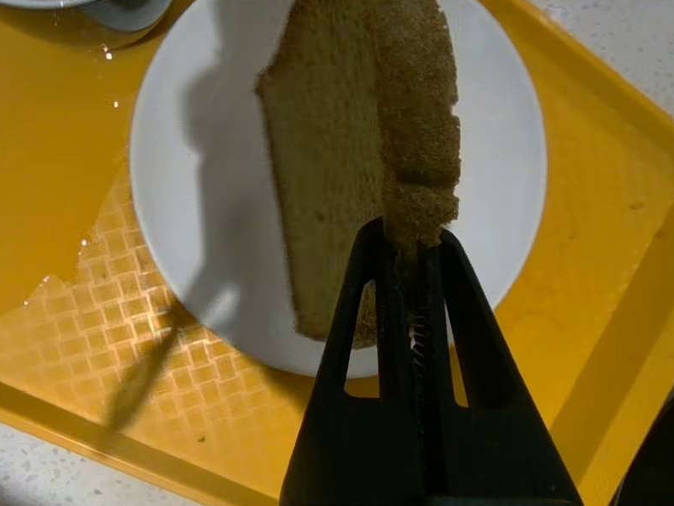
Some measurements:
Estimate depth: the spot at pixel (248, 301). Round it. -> 0.24 meters.
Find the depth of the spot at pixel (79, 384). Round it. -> 0.25 meters.
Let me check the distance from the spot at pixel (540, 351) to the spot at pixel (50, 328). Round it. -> 0.25 meters.
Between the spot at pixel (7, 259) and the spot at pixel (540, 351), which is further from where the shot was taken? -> The spot at pixel (540, 351).
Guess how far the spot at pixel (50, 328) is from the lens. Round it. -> 0.24 meters.
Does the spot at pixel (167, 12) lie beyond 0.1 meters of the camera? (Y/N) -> Y.
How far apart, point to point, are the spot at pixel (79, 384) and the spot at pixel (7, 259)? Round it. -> 0.06 meters.
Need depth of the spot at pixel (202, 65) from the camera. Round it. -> 0.23 meters.
